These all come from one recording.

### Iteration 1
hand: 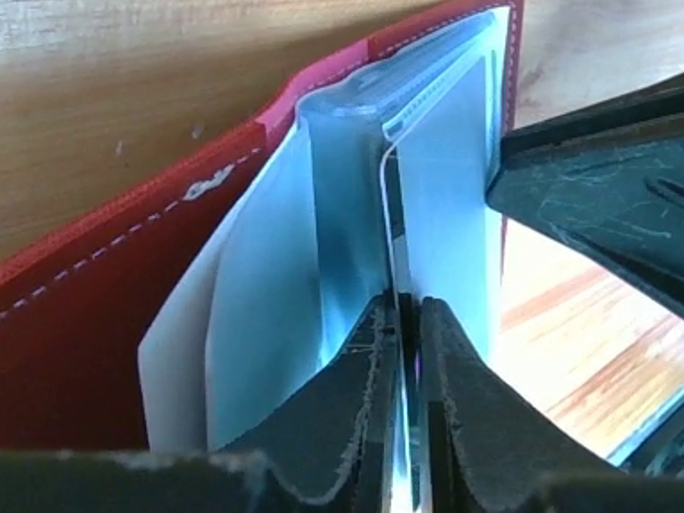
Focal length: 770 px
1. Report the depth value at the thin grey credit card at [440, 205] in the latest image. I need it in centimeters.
15.4 cm.
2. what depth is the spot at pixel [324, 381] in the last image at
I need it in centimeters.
10.1 cm.

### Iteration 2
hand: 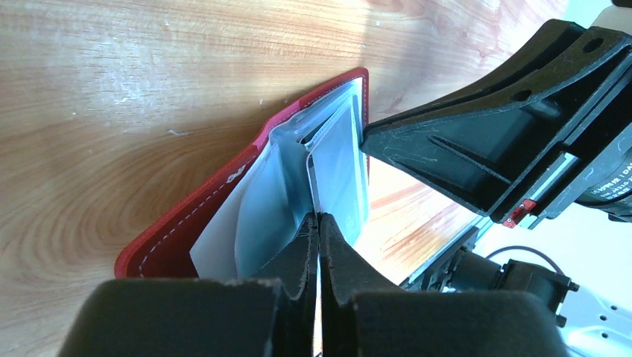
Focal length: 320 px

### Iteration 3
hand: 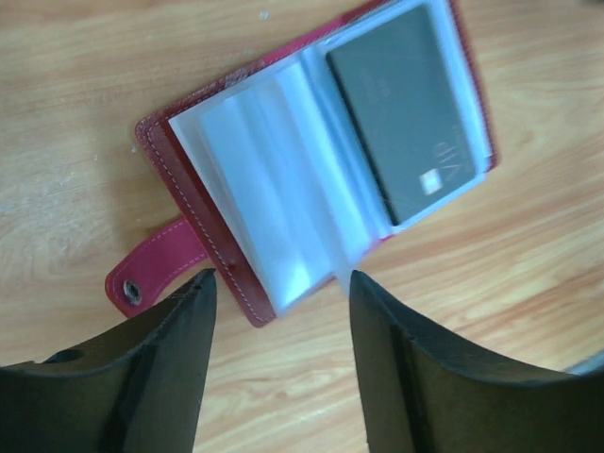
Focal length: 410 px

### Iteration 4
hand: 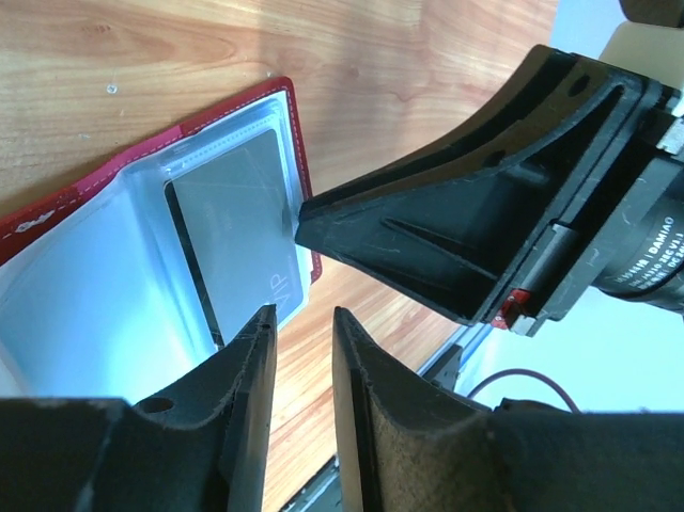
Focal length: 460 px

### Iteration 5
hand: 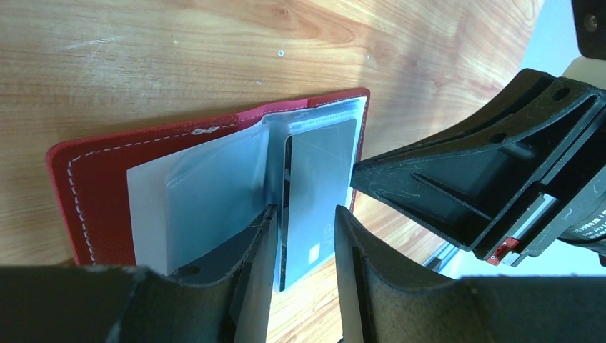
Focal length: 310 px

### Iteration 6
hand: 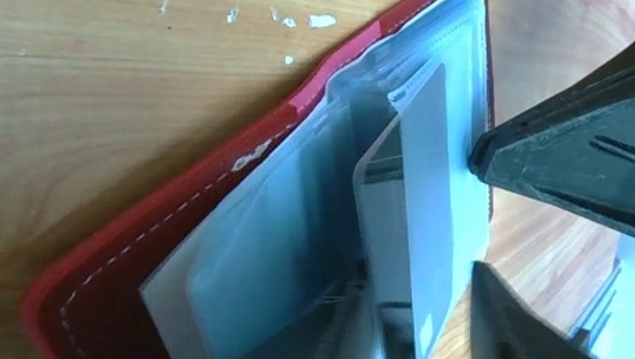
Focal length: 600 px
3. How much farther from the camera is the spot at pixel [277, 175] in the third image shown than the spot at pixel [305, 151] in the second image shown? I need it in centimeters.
4.5 cm.
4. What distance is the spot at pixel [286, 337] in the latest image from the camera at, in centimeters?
9.5 cm.
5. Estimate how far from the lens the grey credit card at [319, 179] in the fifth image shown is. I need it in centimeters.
15.9 cm.
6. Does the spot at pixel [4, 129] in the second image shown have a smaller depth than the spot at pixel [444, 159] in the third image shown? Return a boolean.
True
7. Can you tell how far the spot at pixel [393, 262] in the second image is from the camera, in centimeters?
32.9 cm.
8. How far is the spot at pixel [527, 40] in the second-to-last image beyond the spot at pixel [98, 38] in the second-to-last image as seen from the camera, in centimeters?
41.0 cm.
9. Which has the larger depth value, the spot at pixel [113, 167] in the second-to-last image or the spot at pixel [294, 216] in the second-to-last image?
The spot at pixel [294, 216] in the second-to-last image.
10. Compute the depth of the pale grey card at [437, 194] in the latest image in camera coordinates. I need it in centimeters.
14.7 cm.
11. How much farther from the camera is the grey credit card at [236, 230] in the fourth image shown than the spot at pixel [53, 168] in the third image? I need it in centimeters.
2.4 cm.
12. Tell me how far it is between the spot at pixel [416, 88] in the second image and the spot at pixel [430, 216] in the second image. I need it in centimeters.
17.6 cm.
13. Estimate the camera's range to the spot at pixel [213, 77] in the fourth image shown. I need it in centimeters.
16.0 cm.
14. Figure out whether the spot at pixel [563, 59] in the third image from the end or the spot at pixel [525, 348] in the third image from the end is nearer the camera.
The spot at pixel [563, 59] in the third image from the end.
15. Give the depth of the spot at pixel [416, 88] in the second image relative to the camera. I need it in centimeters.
23.7 cm.
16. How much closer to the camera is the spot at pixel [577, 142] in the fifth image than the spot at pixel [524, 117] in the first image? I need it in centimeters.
6.3 cm.
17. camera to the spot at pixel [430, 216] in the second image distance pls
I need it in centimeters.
36.4 cm.
